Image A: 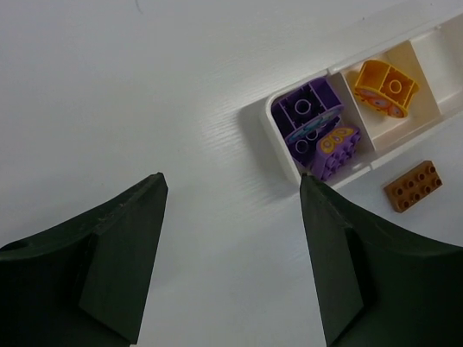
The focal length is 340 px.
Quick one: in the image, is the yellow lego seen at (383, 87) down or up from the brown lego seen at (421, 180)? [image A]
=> Up
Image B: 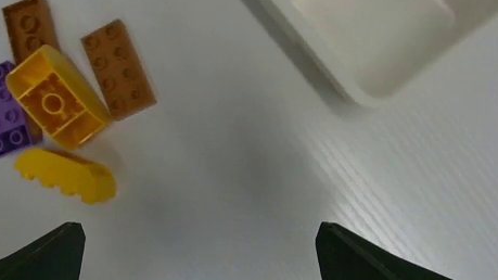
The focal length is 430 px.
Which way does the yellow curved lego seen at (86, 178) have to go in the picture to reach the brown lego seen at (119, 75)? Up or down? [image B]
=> Up
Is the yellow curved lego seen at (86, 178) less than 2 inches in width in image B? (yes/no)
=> Yes
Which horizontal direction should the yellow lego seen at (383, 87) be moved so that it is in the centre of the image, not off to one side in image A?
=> Left
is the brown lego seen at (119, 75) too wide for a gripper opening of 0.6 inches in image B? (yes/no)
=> Yes
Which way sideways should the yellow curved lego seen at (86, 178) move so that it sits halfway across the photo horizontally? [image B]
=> Right
